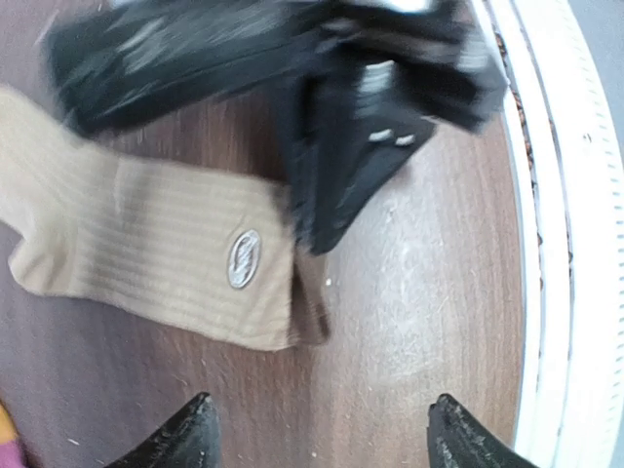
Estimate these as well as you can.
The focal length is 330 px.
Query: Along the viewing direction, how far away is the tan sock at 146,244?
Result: Roughly 156mm.
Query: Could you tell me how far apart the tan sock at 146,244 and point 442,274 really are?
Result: approx 159mm
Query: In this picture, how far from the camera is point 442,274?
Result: Around 170mm.
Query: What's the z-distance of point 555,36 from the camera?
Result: Roughly 192mm.
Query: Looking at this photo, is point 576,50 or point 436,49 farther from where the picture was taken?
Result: Point 576,50 lies farther out.
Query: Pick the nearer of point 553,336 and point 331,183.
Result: Point 331,183 is the nearer one.
